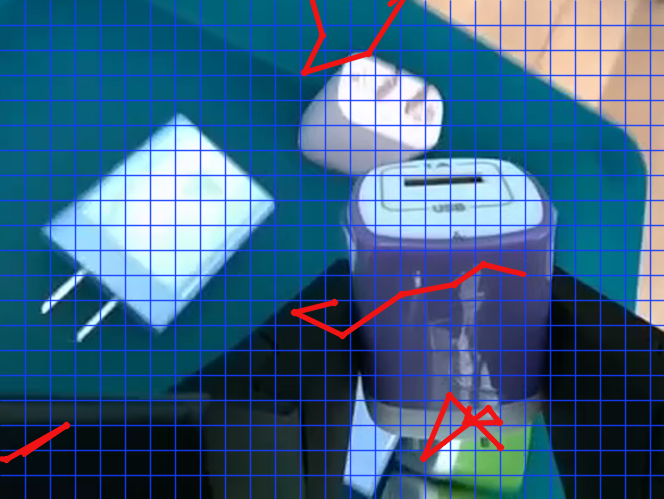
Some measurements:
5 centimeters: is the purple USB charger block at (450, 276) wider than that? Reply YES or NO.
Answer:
NO
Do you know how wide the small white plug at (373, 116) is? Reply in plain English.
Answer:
That'd be about 4.5 centimeters.
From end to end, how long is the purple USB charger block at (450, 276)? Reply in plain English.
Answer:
It comes to about 4.3 centimeters.
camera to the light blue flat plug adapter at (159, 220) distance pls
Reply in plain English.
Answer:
Around 17.9 centimeters.
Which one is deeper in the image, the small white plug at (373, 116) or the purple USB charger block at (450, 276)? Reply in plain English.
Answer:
It's the small white plug.
